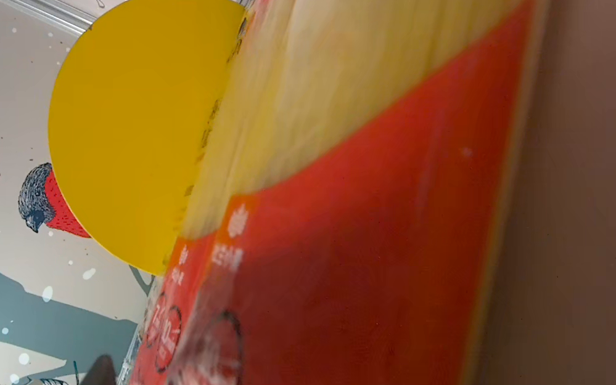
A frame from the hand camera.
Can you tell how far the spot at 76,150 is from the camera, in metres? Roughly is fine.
0.25 metres.
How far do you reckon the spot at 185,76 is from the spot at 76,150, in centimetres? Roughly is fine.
9 centimetres.
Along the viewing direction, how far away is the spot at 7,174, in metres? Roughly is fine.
0.66 metres.
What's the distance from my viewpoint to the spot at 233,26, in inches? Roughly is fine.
12 inches.
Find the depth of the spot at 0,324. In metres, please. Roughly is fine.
0.64 metres.
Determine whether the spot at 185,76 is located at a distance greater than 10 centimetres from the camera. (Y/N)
Y.
